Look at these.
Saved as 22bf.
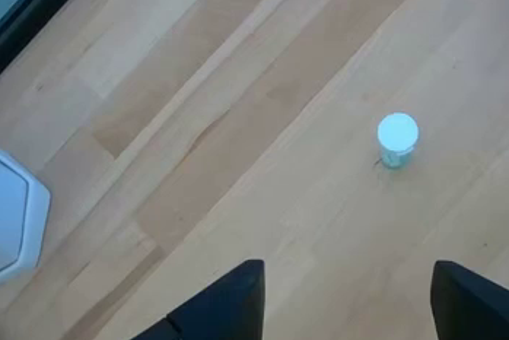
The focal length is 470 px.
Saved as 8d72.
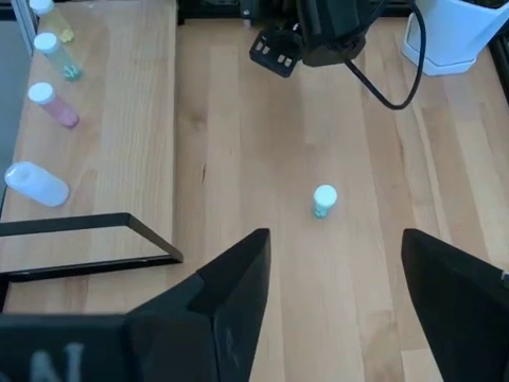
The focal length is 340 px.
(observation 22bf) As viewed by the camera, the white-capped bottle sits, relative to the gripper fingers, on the right.
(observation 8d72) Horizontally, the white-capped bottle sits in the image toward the left.
